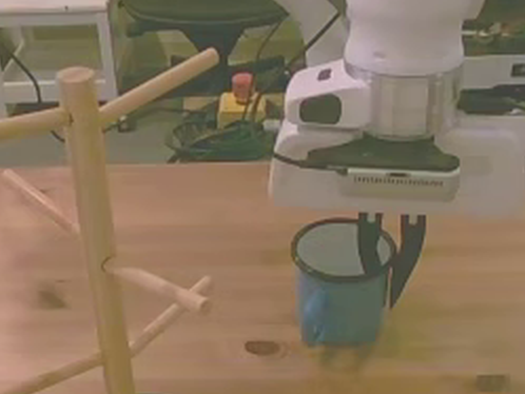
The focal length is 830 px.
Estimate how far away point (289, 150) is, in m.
0.645
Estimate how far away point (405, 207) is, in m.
0.657
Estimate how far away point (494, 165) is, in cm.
62.7
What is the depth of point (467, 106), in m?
0.620
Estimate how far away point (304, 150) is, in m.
0.647
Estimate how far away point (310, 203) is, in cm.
66.9
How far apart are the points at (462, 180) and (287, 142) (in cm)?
13.7
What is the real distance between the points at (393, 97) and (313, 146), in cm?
8.1
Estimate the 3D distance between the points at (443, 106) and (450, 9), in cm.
7.1
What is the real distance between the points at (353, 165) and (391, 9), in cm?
13.4
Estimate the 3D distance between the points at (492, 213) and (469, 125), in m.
0.075
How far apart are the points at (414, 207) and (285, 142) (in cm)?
11.5
